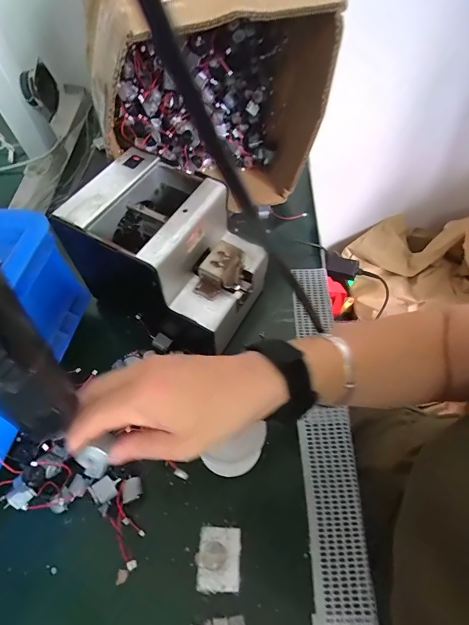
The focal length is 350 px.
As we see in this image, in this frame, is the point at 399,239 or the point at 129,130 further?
the point at 399,239

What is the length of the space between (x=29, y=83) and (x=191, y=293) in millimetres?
396

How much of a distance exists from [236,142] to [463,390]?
455mm

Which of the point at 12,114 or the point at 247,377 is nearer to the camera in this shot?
the point at 247,377

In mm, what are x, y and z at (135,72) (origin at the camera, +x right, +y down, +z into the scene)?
(-140, -338, 492)

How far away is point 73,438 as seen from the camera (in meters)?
0.214

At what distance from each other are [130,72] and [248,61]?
6.81 inches

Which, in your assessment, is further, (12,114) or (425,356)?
(12,114)

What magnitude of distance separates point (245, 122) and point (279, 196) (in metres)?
0.144

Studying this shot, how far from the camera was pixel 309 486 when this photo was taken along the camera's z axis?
341 mm

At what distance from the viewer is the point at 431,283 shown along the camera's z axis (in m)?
0.927

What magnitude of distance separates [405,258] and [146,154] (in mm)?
764

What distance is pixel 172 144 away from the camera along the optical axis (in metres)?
0.540

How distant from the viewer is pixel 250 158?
0.567 m

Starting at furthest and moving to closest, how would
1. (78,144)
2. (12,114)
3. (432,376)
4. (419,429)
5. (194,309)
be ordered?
(78,144) > (12,114) > (419,429) > (194,309) > (432,376)

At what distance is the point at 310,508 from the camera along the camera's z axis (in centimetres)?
33.2

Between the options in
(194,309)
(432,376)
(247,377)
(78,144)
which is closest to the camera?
(247,377)

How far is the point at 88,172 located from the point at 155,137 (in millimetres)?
149

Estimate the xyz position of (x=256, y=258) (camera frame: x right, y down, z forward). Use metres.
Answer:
(0.025, -0.061, 0.398)

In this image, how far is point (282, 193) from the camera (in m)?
0.543

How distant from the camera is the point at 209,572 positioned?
304 mm

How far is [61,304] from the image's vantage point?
376 millimetres

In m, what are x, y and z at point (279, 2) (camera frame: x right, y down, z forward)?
(0.044, -0.307, 0.346)
